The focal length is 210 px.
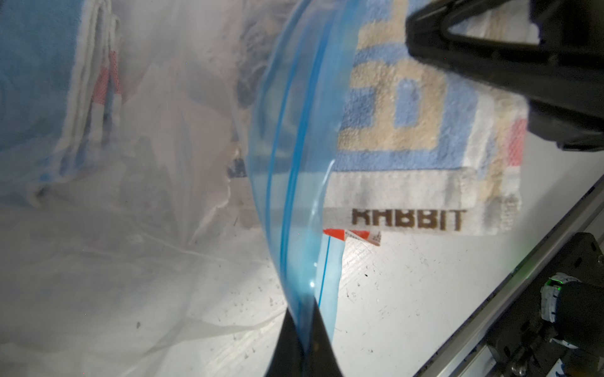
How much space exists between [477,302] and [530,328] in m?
0.062

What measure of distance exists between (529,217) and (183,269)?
1.253 ft

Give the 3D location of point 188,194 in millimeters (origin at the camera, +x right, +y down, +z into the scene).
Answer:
(-90, 8, 172)

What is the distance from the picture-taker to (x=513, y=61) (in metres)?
0.076

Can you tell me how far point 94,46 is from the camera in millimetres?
163

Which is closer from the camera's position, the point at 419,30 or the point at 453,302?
the point at 419,30

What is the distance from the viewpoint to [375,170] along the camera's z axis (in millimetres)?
96

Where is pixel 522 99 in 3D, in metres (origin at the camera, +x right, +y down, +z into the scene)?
(0.085, -0.030, 0.081)

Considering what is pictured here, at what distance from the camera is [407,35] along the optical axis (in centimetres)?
9.4

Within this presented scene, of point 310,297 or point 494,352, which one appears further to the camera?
point 494,352

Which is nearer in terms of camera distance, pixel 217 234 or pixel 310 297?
pixel 310 297

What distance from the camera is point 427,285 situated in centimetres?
21.6

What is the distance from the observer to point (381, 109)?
0.096m

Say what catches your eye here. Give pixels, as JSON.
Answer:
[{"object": "blue zip strip", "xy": [294, 163]}]

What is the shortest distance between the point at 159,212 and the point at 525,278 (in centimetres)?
38.7

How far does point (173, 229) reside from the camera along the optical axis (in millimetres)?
167

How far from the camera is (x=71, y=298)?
0.148m

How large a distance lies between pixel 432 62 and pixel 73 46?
9.52 inches
